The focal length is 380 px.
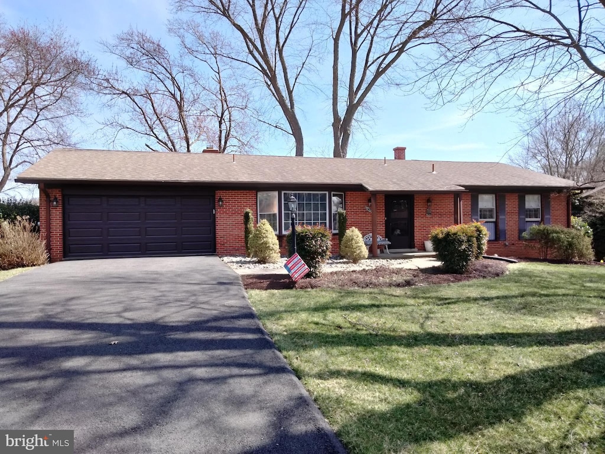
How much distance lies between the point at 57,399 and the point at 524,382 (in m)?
3.88

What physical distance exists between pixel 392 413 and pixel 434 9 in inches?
281

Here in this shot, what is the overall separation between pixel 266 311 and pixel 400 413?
10.3 feet

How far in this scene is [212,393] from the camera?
3010 mm

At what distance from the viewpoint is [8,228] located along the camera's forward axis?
10086 millimetres

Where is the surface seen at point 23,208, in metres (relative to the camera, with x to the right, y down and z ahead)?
(-9.20, -0.60, 12.43)

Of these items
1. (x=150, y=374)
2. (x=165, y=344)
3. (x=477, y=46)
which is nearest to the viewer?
(x=150, y=374)

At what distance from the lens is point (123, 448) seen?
7.57 ft

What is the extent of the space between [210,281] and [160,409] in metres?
4.96

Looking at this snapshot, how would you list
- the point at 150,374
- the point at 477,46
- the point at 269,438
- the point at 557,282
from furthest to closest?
1. the point at 557,282
2. the point at 477,46
3. the point at 150,374
4. the point at 269,438

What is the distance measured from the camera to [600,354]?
3.98 m

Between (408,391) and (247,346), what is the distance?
177 centimetres

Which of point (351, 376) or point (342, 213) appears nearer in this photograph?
point (351, 376)

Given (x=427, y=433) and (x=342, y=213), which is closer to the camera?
(x=427, y=433)

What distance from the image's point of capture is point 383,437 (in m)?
2.48

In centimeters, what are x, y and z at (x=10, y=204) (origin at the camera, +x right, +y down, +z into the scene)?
(-959, -73, 1236)

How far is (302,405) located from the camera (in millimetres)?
2861

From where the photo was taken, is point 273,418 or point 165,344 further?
point 165,344

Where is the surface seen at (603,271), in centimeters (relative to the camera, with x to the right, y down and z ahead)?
(807, 118, 1009)

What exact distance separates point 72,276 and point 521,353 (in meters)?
8.48

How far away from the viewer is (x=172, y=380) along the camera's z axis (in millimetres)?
3242

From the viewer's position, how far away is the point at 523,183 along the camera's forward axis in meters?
14.6

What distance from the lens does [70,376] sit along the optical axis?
3.30m
